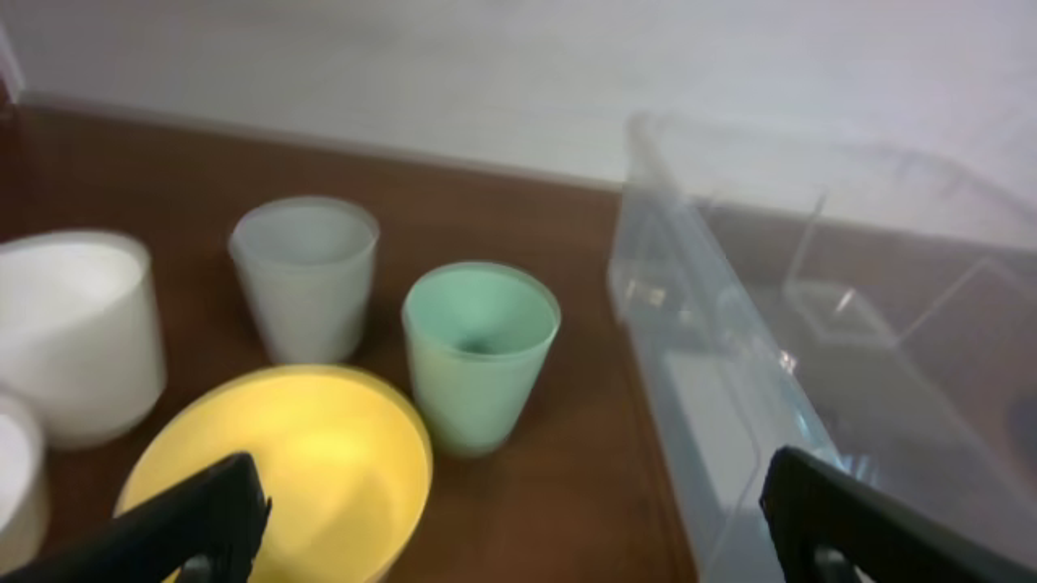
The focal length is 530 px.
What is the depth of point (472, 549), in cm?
25.5
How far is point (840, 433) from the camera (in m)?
0.35
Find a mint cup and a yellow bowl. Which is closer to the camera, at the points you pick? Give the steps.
Mint cup: at (480, 310), depth ≈ 31.1 cm
Yellow bowl: at (329, 429), depth ≈ 27.4 cm
Compare the depths: 27.4 < 31.1
Closer to the camera: yellow bowl
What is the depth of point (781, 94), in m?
0.56
